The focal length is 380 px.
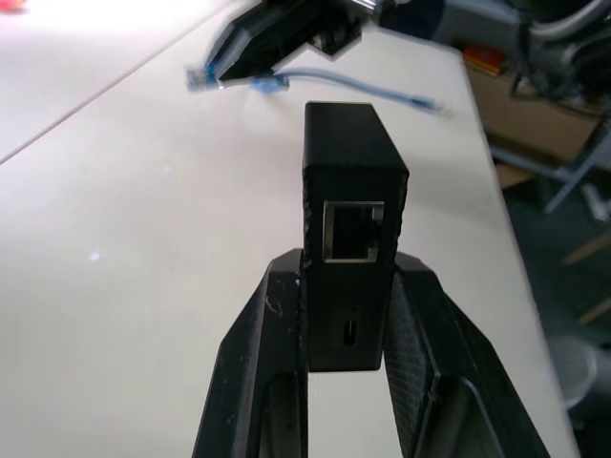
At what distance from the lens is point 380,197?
7.7 cm

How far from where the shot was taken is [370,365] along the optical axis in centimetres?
9.3

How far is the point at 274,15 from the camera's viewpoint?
0.561ft

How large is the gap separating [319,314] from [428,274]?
2.5 cm

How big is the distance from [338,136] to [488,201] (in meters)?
0.308

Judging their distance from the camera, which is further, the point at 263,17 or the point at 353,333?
the point at 263,17

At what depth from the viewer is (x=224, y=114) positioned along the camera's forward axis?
0.367m

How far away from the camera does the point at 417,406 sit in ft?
0.212

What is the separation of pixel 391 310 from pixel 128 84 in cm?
38.5

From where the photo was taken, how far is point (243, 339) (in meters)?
0.067

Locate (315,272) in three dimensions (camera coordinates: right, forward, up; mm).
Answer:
(2, 82, -9)

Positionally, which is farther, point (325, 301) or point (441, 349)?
point (325, 301)

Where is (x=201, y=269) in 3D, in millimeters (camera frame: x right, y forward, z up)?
(-65, 235, -24)

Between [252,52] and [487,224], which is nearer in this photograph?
[252,52]

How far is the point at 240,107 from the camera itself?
1.249 ft

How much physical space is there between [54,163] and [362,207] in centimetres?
28.5

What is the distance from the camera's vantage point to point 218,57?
0.597ft

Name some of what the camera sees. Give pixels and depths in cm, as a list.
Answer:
- box [350,205]: 7.8 cm
